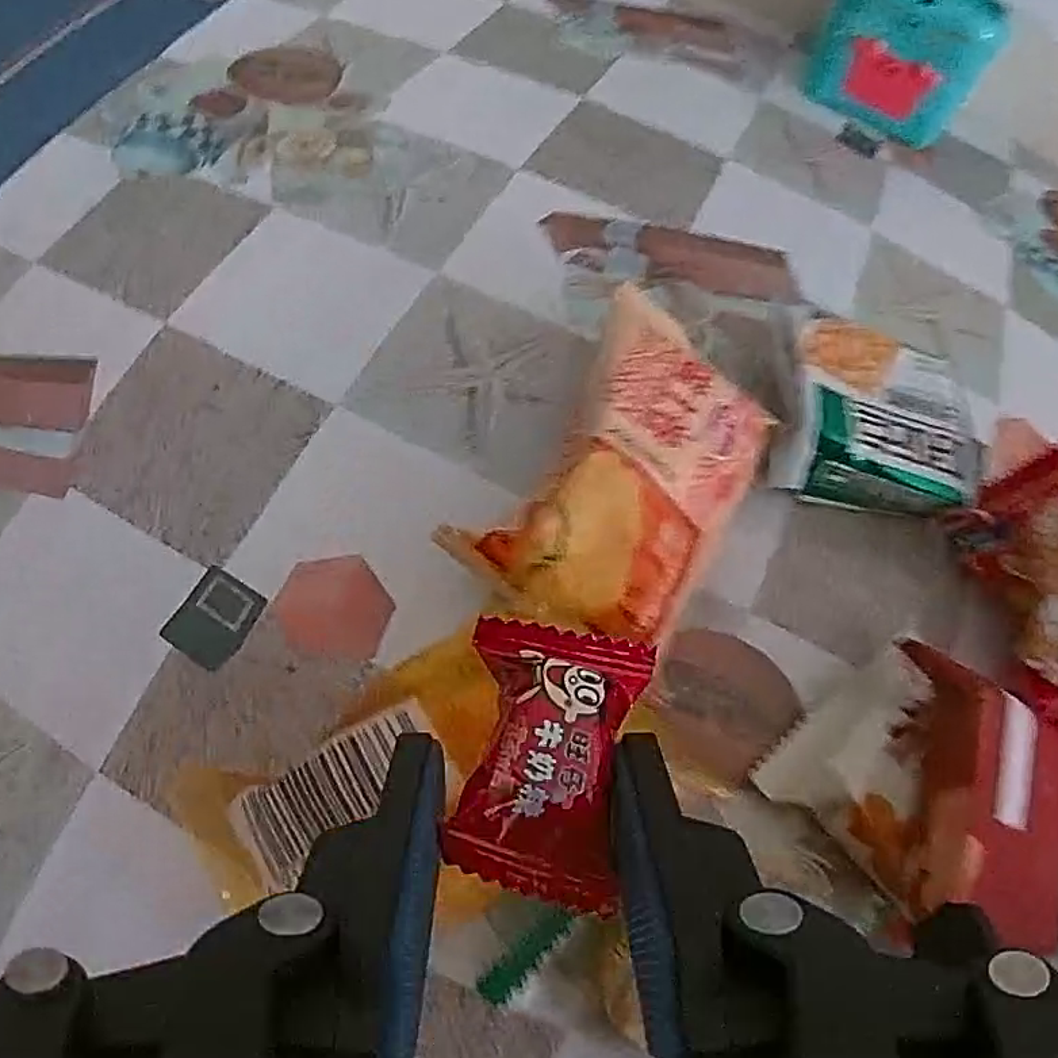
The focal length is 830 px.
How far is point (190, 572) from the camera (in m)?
0.213
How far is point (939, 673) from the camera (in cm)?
19.0
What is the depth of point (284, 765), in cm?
19.6
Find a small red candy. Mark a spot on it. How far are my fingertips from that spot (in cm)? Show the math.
Where the fingertips would meet: at (516, 763), depth ≈ 13.1 cm
Small red candy: at (543, 767), depth ≈ 11.5 cm
Ahead = object depth − fingertip depth = 11.5 − 13.1 = -1.6 cm
Right of the fingertips ≈ 0.4 cm
Down from the fingertips ≈ -0.3 cm
Straight-line distance = √(ahead² + right² + down²) = √((-1.6)² + 0.4² + (-0.3)²) = 1.7 cm
